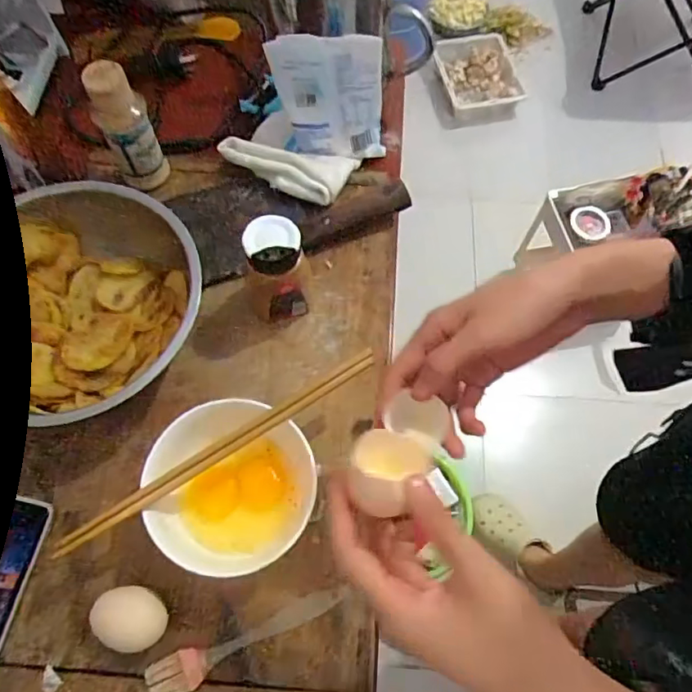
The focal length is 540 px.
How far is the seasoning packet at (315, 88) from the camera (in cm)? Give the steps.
Endpoints: (322, 36), (323, 154)
True size: about 12.4 cm
Size in the image = sqrt((323 - 322)^2 + (154 - 36)^2) = 118 px
Distance from the camera = focal length * true size / size in the image = 540 * 12.4 / 118 = 56.7 cm
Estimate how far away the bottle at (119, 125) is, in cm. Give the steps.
Endpoints: (91, 62), (157, 188)
True size: about 13.9 cm
Size in the image = sqrt((157 - 91)^2 + (188 - 62)^2) = 142 px
Distance from the camera = focal length * true size / size in the image = 540 * 13.9 / 142 = 52.9 cm
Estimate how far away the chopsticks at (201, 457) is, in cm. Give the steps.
Endpoints: (52, 556), (373, 355)
True size: about 28.2 cm
Size in the image = sqrt((373 - 52)^2 + (556 - 355)^2) = 379 px
Distance from the camera = focal length * true size / size in the image = 540 * 28.2 / 379 = 40.2 cm
